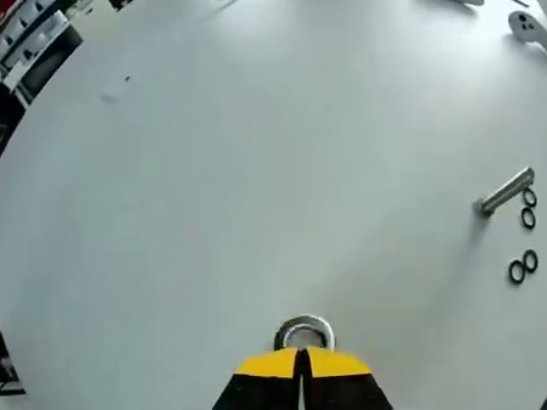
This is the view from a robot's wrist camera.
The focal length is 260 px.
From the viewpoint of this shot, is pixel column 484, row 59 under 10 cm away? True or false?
false
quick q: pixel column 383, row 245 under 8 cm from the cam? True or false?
false
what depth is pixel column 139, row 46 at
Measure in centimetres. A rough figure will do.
Estimated at 33 cm.
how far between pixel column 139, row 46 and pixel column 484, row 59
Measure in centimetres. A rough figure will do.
About 50 cm apart.
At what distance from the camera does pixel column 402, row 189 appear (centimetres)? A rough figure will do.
The depth is 16 cm.
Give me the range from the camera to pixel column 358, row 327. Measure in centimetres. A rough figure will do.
It's about 13 cm away.
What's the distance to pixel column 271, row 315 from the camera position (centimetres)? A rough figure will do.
Its depth is about 15 cm.
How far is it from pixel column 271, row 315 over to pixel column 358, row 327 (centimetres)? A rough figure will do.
It's about 5 cm.
